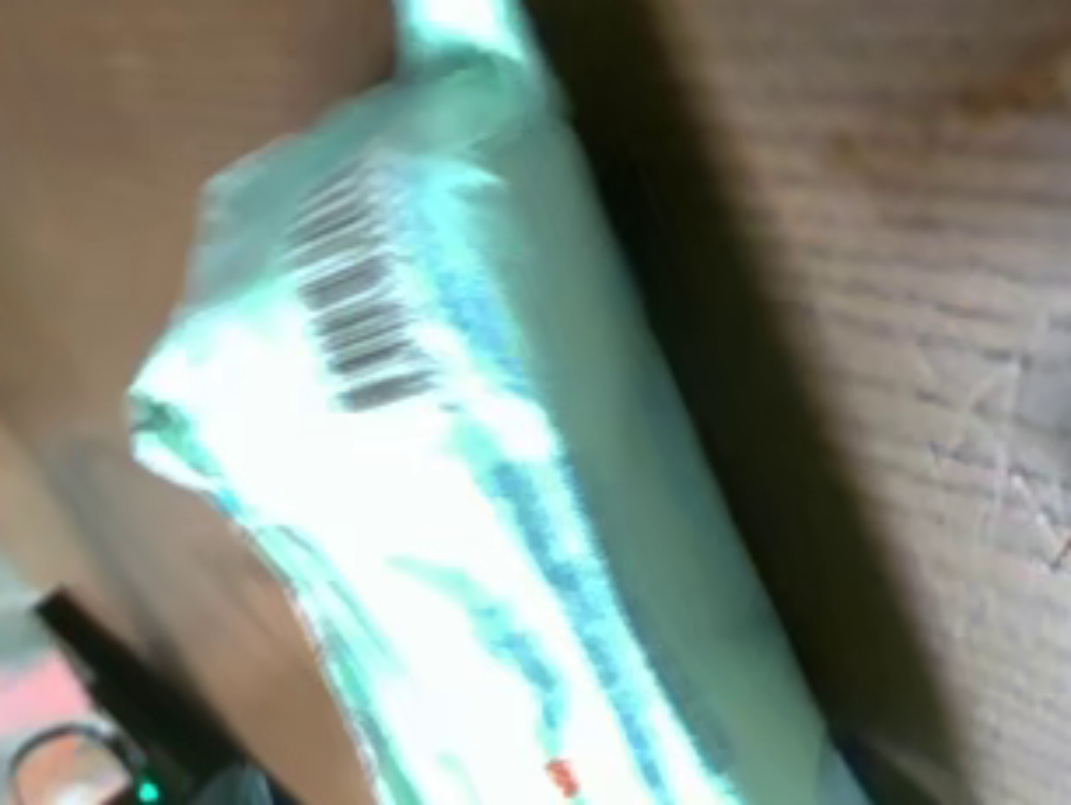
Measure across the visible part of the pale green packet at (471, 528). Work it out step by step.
True span: about 5.1 cm
Opposite edges: (298, 601), (692, 435)
Apparent span = sqrt((692 - 298)^2 + (601 - 435)^2) = 428 px
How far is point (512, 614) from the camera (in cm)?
11.8
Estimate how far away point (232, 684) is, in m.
0.433
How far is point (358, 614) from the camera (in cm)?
13.0
